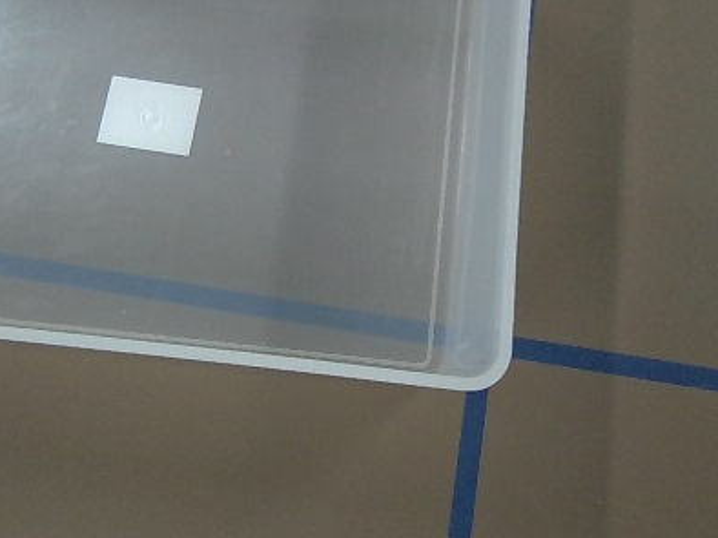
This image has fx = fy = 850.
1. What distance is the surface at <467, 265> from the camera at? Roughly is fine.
35 cm
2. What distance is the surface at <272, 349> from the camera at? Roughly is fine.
39 cm
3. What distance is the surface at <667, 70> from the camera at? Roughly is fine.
43 cm
